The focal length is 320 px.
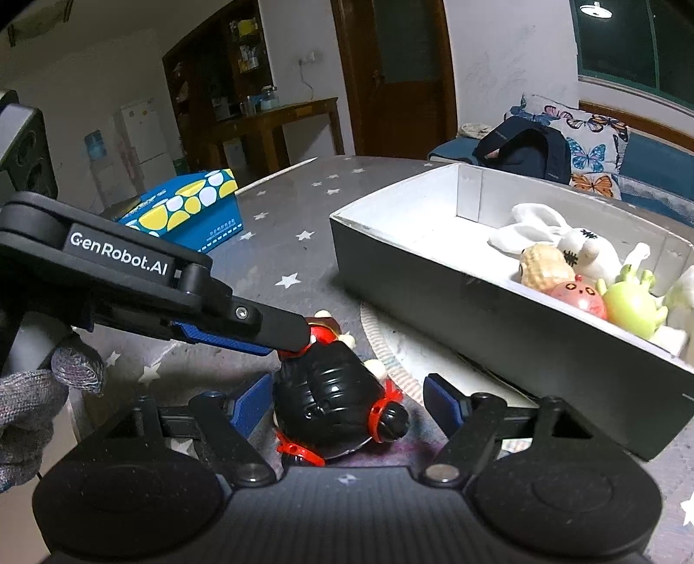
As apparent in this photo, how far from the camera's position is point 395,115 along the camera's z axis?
7.125 ft

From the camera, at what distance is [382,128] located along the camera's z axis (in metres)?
2.298

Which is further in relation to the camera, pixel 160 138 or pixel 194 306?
pixel 160 138

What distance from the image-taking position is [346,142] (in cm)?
240.3

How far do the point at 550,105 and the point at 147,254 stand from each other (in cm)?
184.7

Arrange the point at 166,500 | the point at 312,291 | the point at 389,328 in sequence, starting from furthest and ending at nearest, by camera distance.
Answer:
the point at 312,291, the point at 389,328, the point at 166,500

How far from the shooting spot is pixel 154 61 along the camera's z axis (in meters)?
2.939

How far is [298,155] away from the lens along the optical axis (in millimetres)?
2794

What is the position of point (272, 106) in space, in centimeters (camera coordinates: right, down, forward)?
(-62.8, -163.4, 230.5)

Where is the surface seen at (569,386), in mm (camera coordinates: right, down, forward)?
(123, 47, 142)

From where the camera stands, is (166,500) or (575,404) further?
(575,404)

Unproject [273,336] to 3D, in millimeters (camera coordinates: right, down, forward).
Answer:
(-33, 16, 142)

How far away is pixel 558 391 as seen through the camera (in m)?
0.150

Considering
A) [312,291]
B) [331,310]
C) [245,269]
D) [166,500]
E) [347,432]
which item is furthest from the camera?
[245,269]

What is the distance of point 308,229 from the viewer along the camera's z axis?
1.333 ft

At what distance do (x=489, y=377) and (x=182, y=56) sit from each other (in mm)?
4698

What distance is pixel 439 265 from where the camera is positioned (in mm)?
176

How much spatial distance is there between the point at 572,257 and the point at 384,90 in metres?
2.448

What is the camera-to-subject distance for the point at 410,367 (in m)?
0.212

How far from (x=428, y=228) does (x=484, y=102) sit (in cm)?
182.1

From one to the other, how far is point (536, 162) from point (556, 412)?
129.3 cm

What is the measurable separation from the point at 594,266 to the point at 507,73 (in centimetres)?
188.8

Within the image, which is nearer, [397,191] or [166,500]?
[166,500]
